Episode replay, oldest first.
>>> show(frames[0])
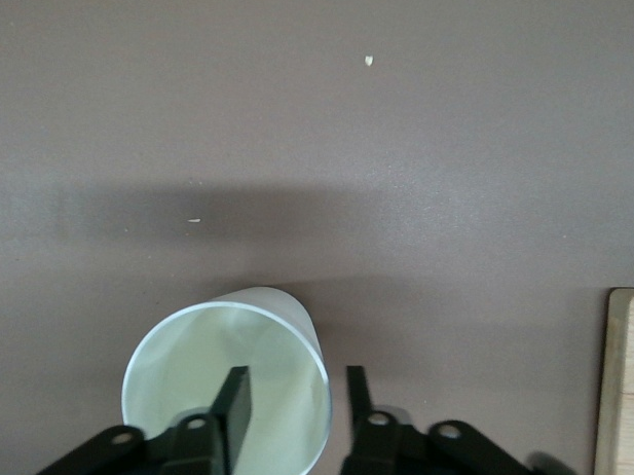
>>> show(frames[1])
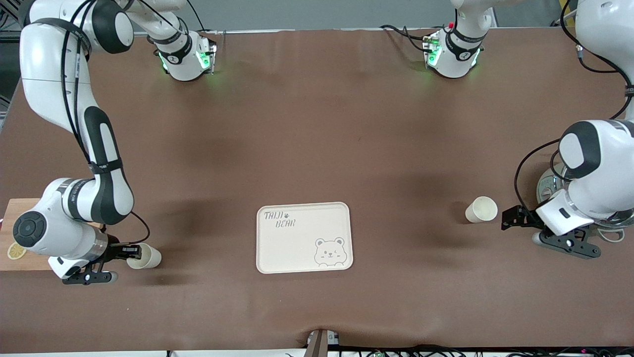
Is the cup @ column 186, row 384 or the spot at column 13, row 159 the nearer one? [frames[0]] The cup @ column 186, row 384
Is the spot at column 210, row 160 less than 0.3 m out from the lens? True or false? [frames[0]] True
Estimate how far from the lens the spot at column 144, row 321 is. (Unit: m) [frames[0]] 0.222 m
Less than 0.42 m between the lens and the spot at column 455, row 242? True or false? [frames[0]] True
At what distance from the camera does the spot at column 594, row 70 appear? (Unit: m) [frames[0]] 0.204 m
